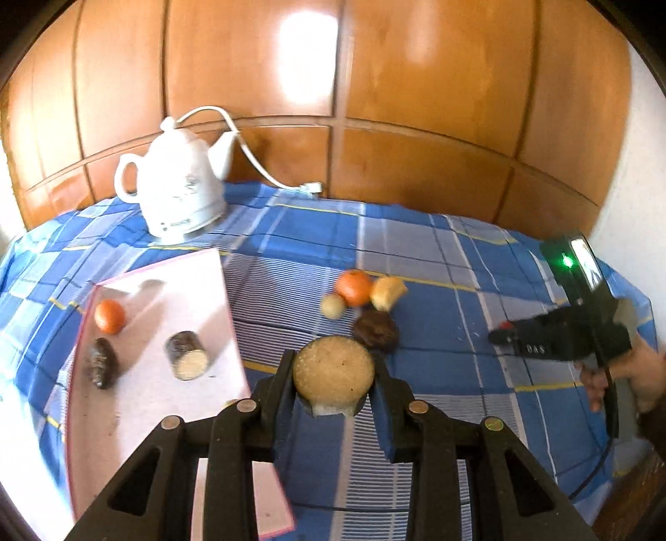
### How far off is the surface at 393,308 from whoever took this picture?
Roughly 28.5 cm.

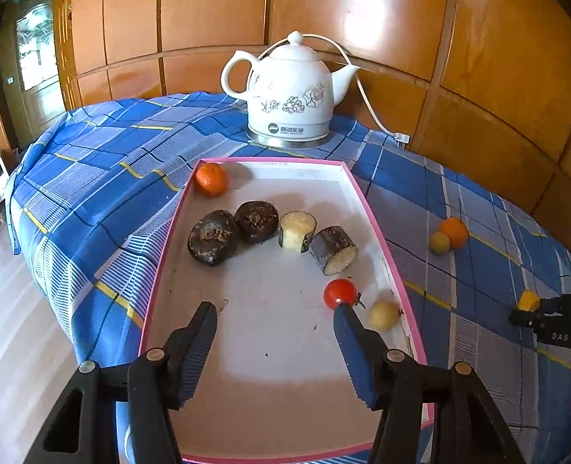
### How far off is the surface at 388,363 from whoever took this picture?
Roughly 6.9 cm.

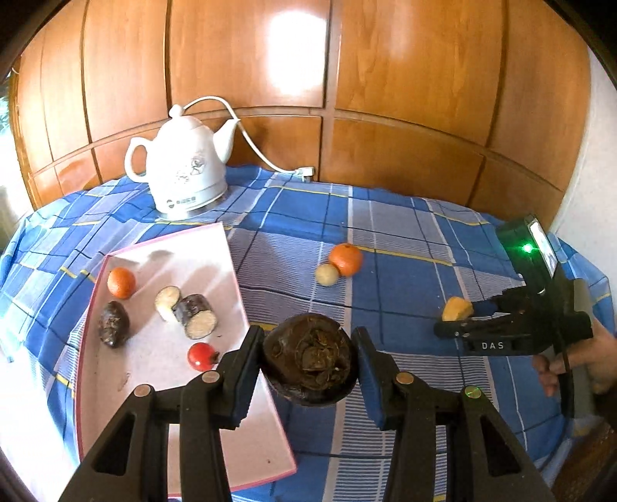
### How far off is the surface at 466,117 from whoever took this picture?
Roughly 34.8 cm.

